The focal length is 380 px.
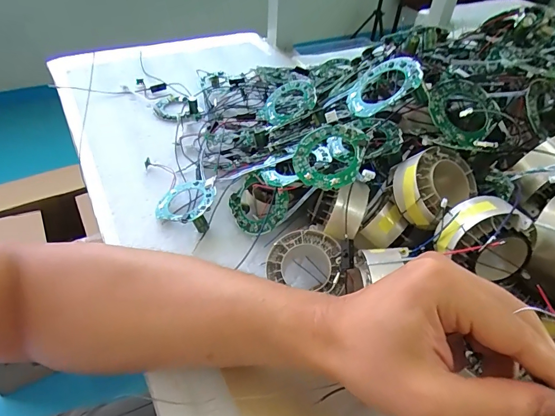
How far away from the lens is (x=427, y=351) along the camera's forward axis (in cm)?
18.2

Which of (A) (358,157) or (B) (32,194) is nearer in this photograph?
(A) (358,157)

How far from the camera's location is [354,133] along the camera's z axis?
1.085 ft

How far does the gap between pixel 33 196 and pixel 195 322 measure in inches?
49.33

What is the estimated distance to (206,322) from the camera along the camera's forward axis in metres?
0.24

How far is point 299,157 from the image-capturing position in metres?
0.34

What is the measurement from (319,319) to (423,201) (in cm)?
14.0

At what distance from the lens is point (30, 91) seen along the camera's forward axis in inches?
63.78

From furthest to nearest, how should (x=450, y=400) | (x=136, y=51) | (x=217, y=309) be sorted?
(x=136, y=51) → (x=217, y=309) → (x=450, y=400)

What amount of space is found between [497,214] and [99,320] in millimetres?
287

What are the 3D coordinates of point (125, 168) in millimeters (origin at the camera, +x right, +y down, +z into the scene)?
(-187, -49, 473)

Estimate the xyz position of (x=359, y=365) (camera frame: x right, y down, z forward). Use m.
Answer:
(0.042, 0.082, 0.199)

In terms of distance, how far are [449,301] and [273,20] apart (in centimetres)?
66.0

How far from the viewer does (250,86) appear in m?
0.58

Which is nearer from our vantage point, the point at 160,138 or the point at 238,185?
the point at 238,185

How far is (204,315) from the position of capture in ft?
0.80

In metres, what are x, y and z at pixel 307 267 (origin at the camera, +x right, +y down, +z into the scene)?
(0.029, 0.057, 0.367)

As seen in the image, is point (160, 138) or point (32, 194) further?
point (32, 194)

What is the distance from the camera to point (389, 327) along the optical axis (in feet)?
0.63

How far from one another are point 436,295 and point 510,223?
0.427 feet

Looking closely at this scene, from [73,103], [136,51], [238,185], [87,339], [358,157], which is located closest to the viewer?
[87,339]

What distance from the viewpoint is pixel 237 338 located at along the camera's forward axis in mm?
238

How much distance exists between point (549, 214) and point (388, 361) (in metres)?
0.19
